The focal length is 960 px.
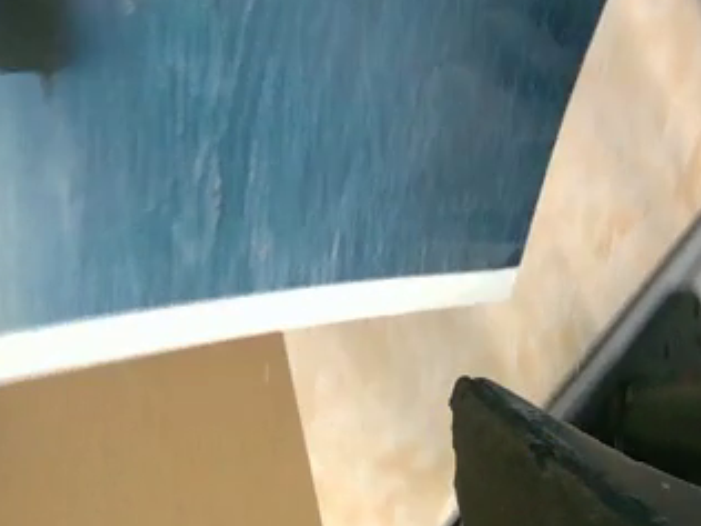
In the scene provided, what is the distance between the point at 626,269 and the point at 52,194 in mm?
366

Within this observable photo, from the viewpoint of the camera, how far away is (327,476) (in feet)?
1.366

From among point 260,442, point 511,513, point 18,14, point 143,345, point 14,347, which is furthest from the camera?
point 260,442

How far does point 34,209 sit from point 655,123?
16.41 inches

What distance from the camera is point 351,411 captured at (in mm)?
429

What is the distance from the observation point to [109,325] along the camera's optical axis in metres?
0.336

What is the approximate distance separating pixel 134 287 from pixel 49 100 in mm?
73

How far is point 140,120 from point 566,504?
23.9 cm

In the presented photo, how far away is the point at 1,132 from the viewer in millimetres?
301

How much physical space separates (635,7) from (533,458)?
1.761 ft

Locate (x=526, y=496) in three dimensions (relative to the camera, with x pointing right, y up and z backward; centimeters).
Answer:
(2.1, -2.9, -12.3)

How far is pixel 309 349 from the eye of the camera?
41.7cm

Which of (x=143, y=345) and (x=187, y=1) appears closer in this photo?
(x=187, y=1)

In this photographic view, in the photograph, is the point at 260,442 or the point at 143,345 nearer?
the point at 143,345

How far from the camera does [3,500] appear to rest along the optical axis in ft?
1.035

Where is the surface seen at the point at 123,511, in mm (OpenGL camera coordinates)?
(-85, -93, -346)

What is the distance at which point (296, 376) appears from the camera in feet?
1.346

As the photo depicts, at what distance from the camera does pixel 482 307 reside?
0.492m

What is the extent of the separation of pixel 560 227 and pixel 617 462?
43.6cm

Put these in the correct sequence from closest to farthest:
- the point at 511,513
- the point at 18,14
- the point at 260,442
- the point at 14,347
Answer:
the point at 511,513 < the point at 18,14 < the point at 14,347 < the point at 260,442

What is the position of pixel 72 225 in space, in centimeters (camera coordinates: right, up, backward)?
(-9.5, 1.3, -31.9)

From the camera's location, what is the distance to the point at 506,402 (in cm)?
13.7
